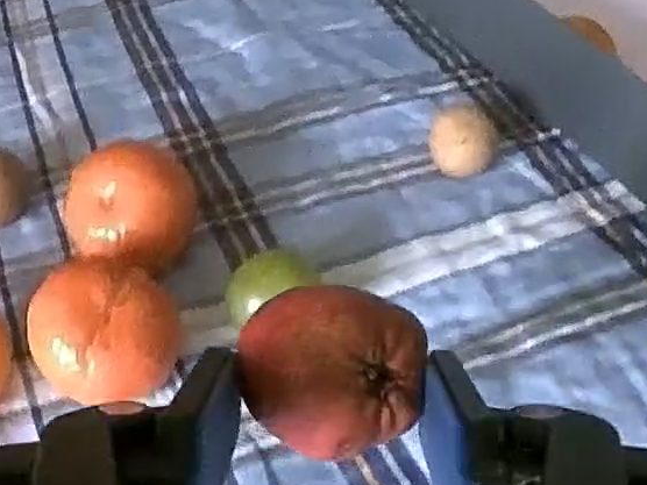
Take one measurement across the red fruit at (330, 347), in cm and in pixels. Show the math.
Real size ≈ 3.0 cm
Endpoints: (317, 284), (355, 457)
Size in pixels = √((355 − 317)² + (457 − 284)²) = 177 px
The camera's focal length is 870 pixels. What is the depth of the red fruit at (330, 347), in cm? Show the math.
Depth = focal length × real size ÷ size in pixels = 870 × 3.0 ÷ 177 = 14.7 cm
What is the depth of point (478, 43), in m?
0.32
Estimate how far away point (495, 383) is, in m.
0.22
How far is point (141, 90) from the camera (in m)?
0.32
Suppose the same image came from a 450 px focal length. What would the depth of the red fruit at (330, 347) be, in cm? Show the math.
Depth = focal length × real size ÷ size in pixels = 450 × 3.0 ÷ 177 = 7.6 cm
